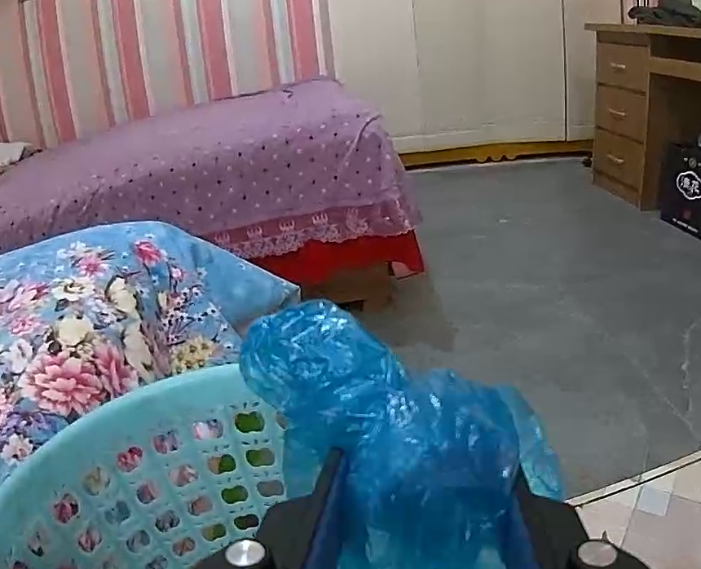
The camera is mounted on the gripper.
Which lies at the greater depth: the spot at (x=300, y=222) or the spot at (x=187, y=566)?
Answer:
spot at (x=300, y=222)
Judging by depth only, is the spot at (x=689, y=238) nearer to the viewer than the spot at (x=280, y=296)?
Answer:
No.
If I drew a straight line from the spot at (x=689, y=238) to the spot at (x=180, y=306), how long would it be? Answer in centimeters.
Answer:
166.2
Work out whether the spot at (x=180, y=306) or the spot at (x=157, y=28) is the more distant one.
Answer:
spot at (x=157, y=28)
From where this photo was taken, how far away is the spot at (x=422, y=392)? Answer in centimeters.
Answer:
11.4
